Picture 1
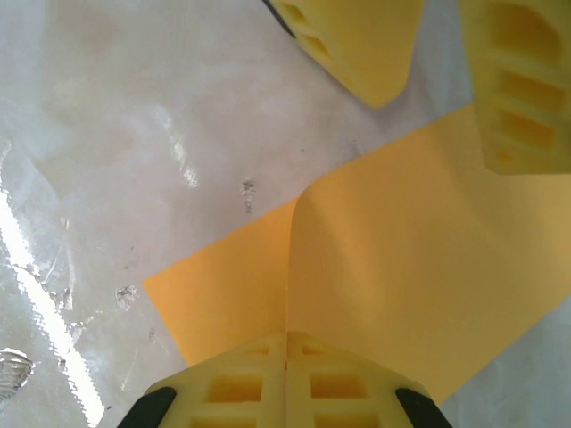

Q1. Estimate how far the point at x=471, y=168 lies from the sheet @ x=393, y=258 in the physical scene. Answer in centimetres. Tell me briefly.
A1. Estimated: 4.9 centimetres.

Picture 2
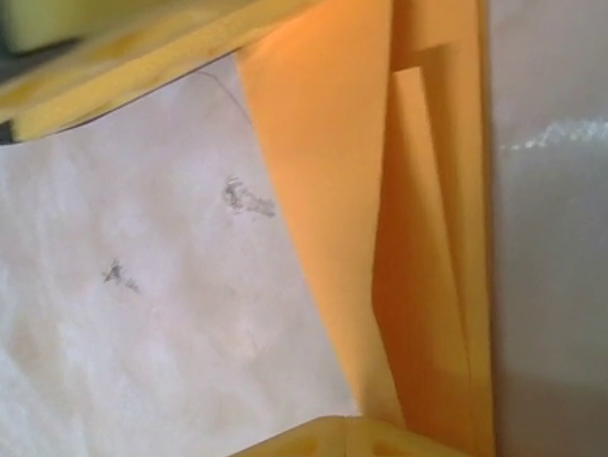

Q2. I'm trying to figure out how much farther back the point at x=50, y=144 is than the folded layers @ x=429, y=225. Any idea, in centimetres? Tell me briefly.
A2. About 8.1 centimetres.

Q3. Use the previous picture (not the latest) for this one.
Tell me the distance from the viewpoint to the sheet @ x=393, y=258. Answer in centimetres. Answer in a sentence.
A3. It's 13.3 centimetres away.

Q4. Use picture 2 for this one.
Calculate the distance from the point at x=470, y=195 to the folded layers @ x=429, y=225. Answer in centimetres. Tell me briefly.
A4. Straight line: 0.8 centimetres.

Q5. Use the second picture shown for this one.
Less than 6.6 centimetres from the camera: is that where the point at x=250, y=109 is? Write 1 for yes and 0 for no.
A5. 0

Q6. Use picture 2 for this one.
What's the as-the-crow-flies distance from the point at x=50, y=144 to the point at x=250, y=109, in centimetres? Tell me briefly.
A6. 8.2 centimetres or so.

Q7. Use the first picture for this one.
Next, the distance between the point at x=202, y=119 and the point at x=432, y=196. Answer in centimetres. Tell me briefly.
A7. Roughly 9.0 centimetres.

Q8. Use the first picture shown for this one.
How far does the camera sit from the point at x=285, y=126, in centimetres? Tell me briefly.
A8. Roughly 12.4 centimetres from the viewpoint.

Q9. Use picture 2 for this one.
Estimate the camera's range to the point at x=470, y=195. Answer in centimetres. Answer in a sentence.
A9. Its depth is about 7.9 centimetres.

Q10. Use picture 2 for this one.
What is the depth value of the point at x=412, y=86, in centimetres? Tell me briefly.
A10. About 8.2 centimetres from the camera.

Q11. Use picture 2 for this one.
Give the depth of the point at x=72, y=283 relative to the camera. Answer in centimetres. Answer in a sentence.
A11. The depth is 17.0 centimetres.

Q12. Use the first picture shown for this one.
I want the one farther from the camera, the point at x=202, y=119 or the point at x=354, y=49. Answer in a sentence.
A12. I think the point at x=202, y=119.

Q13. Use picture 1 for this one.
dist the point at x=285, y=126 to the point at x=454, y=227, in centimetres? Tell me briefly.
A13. Looks like 7.7 centimetres.

